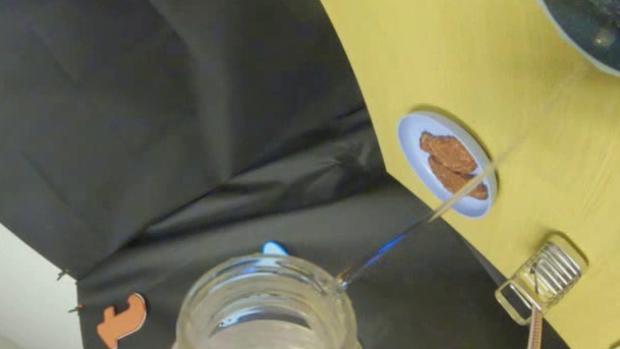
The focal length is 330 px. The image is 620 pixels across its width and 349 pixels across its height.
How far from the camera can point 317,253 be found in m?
0.826

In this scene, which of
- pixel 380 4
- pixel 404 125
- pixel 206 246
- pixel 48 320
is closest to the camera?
pixel 380 4

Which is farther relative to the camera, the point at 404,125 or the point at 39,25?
the point at 39,25

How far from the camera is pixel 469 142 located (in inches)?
15.46

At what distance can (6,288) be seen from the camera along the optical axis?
1.350 metres

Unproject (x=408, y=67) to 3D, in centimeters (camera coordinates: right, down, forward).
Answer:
(13.6, -17.0, 42.4)

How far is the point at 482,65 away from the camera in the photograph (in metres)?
0.298

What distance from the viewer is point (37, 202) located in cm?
112.8

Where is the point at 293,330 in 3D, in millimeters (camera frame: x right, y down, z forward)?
(-4, 55, 93)

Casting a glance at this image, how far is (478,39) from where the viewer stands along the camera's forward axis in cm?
27.1

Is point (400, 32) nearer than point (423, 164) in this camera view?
Yes

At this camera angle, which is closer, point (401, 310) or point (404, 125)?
point (404, 125)

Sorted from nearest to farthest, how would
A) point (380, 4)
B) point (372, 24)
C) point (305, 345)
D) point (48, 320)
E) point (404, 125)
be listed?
point (305, 345) < point (380, 4) < point (372, 24) < point (404, 125) < point (48, 320)

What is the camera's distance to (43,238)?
48.08 inches

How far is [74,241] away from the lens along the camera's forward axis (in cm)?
125.4

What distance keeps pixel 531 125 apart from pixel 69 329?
8.608 feet

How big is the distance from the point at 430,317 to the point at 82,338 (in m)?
1.327

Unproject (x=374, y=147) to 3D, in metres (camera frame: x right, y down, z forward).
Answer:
(0.196, -0.099, 1.008)

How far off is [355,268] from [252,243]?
33.4 cm

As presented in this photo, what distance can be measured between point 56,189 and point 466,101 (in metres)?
1.469

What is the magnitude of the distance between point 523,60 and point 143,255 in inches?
52.70

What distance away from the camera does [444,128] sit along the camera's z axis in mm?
450

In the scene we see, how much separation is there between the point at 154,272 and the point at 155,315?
0.663 ft
